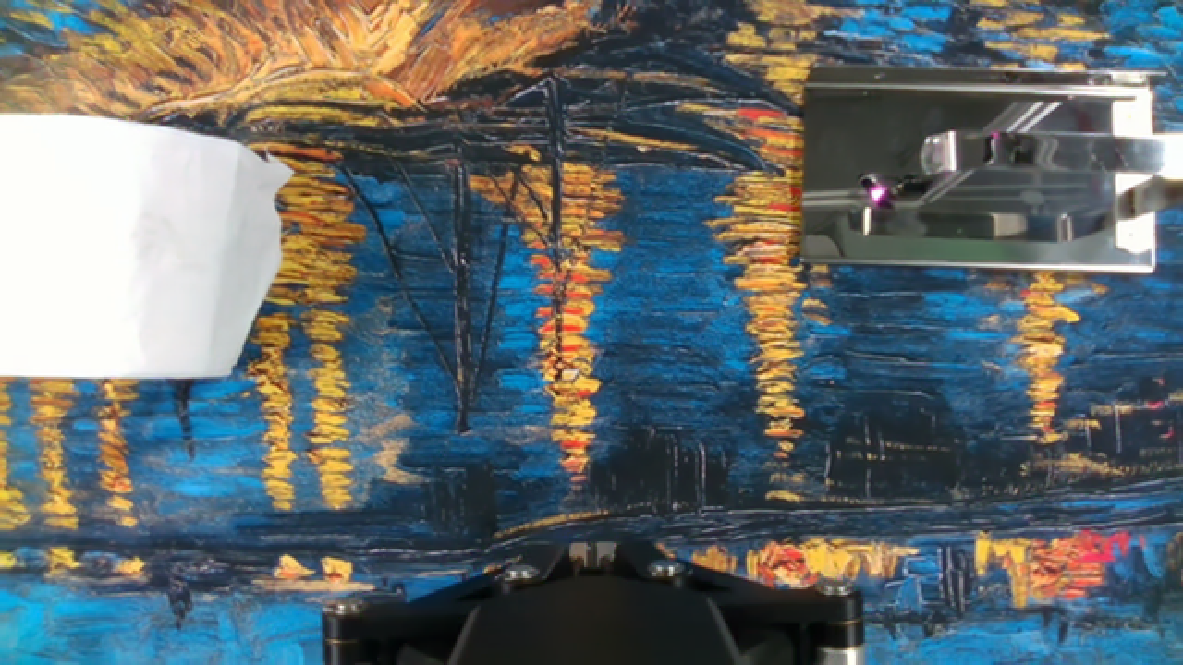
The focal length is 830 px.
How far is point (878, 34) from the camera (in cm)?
44.3
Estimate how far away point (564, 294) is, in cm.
44.4
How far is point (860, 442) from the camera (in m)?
0.45
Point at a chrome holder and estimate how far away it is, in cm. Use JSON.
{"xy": [984, 167], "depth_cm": 36.9}
